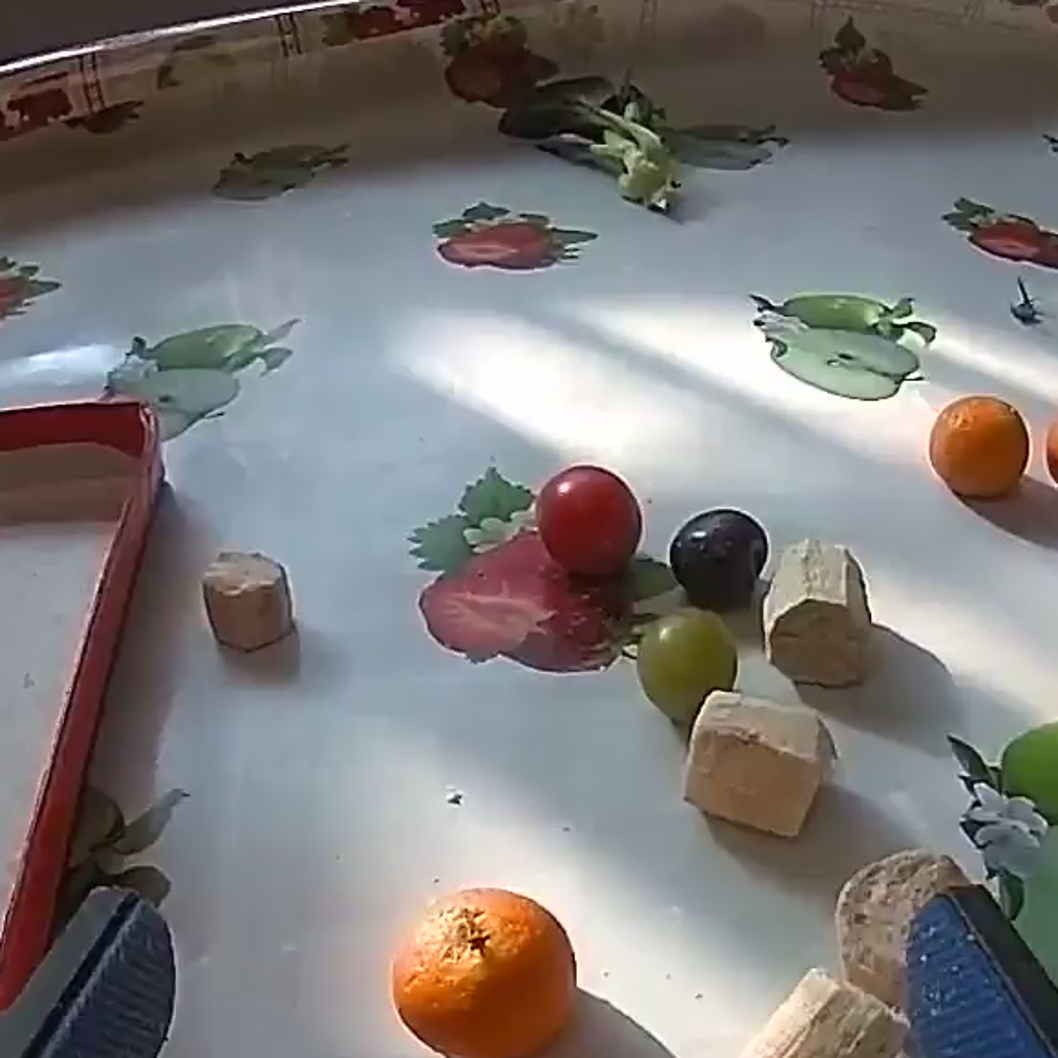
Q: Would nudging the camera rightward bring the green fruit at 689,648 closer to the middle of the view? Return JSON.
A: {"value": "yes"}
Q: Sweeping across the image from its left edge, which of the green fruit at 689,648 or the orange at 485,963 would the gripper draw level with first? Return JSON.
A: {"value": "the orange"}
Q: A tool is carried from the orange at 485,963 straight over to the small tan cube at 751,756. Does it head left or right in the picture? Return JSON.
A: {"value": "right"}
